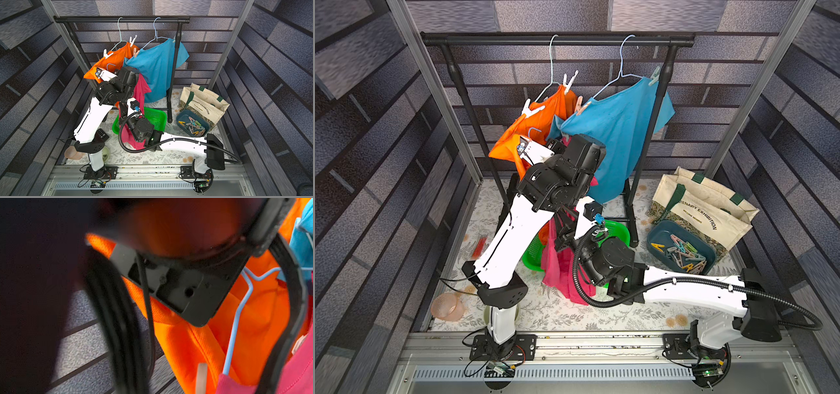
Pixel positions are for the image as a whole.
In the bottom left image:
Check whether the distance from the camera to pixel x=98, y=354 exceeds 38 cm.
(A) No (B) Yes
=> (B) Yes
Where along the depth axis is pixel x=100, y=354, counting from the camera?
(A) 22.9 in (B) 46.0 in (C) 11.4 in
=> (A) 22.9 in
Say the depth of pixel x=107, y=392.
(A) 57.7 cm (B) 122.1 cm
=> (A) 57.7 cm
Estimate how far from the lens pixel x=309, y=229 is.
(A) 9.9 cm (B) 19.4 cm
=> (B) 19.4 cm
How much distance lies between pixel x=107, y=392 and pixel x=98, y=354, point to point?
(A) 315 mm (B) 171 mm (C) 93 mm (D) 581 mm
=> (C) 93 mm
